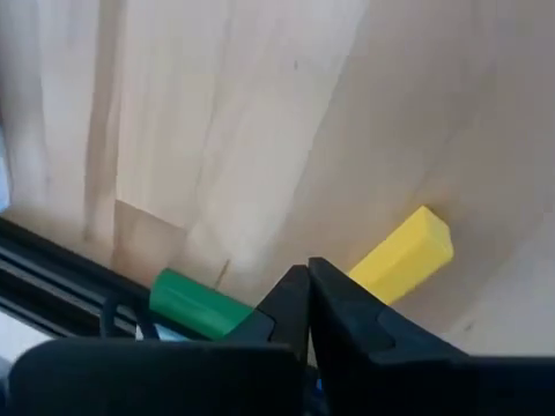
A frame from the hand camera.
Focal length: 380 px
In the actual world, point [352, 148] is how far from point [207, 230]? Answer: 90 mm.
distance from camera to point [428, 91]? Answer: 140 mm.
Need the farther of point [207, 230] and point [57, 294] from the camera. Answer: Point [57, 294].
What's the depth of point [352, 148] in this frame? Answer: 158 mm.
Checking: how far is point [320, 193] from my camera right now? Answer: 173 mm.
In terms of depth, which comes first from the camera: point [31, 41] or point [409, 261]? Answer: Point [409, 261].
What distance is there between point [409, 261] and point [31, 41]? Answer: 202 mm.
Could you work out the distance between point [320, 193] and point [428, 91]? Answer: 60 mm.
